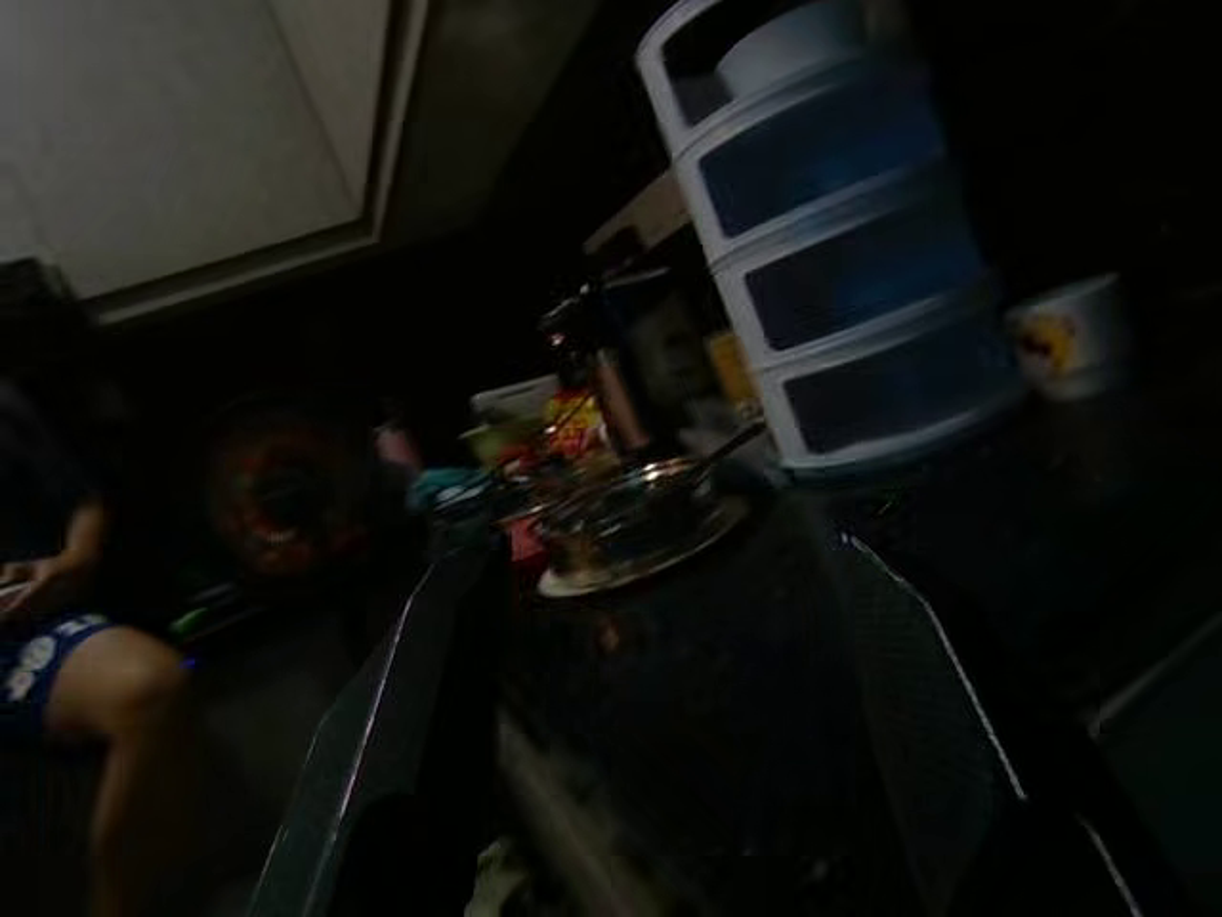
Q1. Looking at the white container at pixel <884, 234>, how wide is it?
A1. Roughly 11.0cm.

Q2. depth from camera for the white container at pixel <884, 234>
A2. Roughly 65.6cm.

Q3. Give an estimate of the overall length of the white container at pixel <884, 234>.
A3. Roughly 21.3cm.

